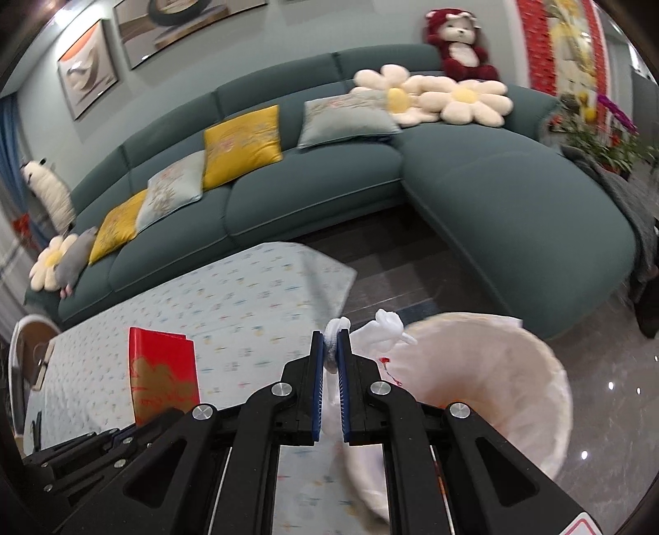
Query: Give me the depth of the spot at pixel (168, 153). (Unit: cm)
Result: 113.0 cm
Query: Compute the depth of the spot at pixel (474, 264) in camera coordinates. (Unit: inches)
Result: 20.8 in
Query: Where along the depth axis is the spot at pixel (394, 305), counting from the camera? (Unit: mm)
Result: 860 mm
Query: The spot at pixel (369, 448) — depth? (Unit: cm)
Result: 20.8 cm
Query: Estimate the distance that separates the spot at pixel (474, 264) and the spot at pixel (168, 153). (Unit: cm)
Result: 156.3 cm
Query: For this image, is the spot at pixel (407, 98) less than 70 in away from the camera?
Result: yes
